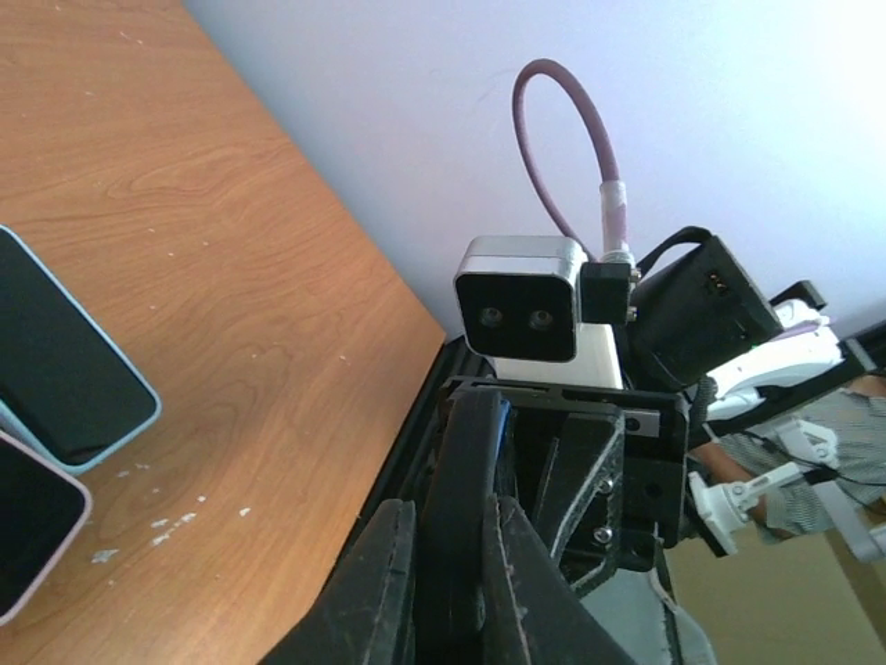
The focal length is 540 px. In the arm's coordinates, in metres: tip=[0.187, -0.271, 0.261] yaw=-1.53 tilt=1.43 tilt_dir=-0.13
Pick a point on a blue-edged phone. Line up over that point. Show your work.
Blue-edged phone: pixel (75, 401)
Where the gripper would land: (446, 532)
Gap right in the picture ≈ -0.042 m
Gap up in the picture ≈ 0.160 m
Picture right, in the arm's axes = (cos(yaw), sin(yaw)) = (cos(-1.53), sin(-1.53)) = (0.041, -0.999)
Picture up, in the arm's axes = (-sin(yaw), cos(yaw)) = (0.999, 0.041)
Move = gap right × picture right + gap up × picture up = -0.042 × (0.041, -0.999) + 0.160 × (0.999, 0.041) = (0.158, 0.049) m
Goal = tip + move = (0.187, -0.271) + (0.158, 0.049) = (0.345, -0.222) m
Length of the move = √(0.158² + 0.049²) = 0.165 m
Lined up before moving (within 0.02 m)? 0.165 ≥ 0.02, so no
